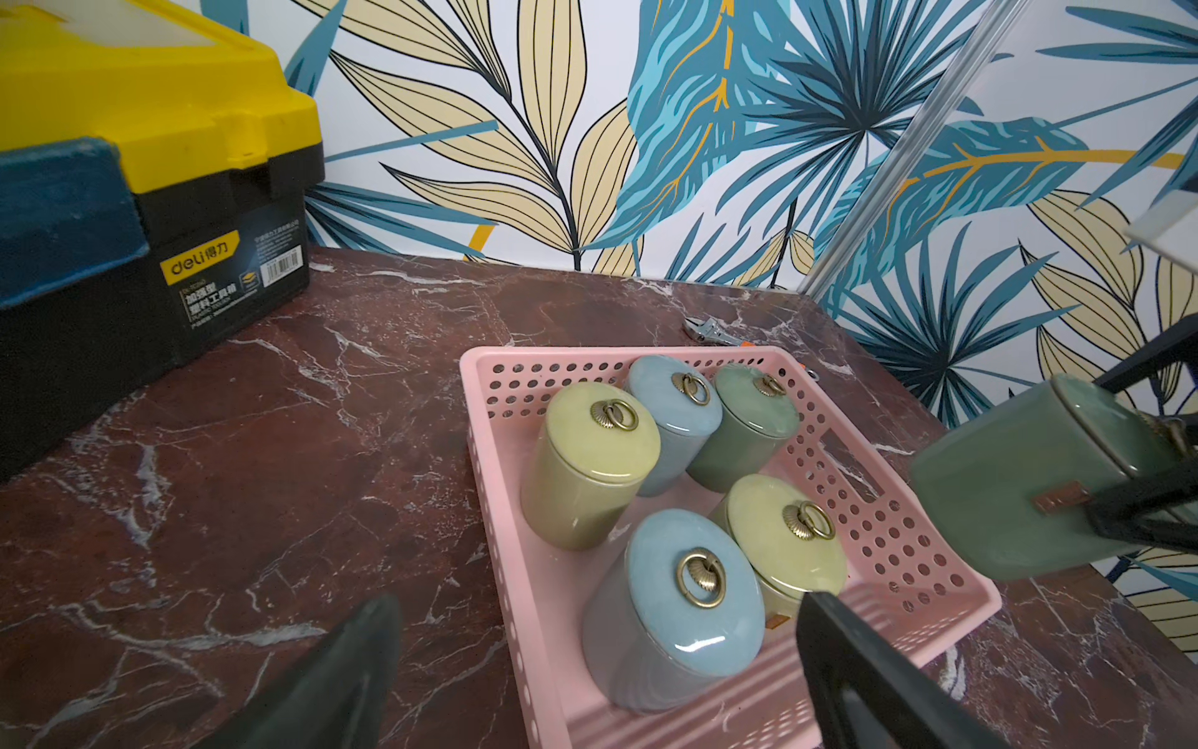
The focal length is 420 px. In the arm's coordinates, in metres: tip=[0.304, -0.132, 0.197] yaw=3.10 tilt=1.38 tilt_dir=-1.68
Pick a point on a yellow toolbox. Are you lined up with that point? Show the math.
Yellow toolbox: at (150, 130)
Going straight down, the gripper lands: below the image
Offset right in the image: about -0.237 m
Offset up in the image: about 0.199 m
Image right, in the arm's axes = (cos(yaw), sin(yaw)) = (cos(3.10), sin(3.10)) = (-0.999, 0.042)
Image up, in the arm's axes = (-sin(yaw), cos(yaw)) = (-0.042, -0.999)
Move = offset right * image right + offset up * image up = -0.237 * (-0.999, 0.042) + 0.199 * (-0.042, -0.999) = (0.228, -0.209) m
Target = tip + move = (0.304, -0.132) + (0.228, -0.209) = (0.532, -0.341) m
Length of the move = sqrt(0.228^2 + (-0.209)^2) = 0.309 m
Lined up (within 0.02 m)? 0.309 >= 0.02, so no
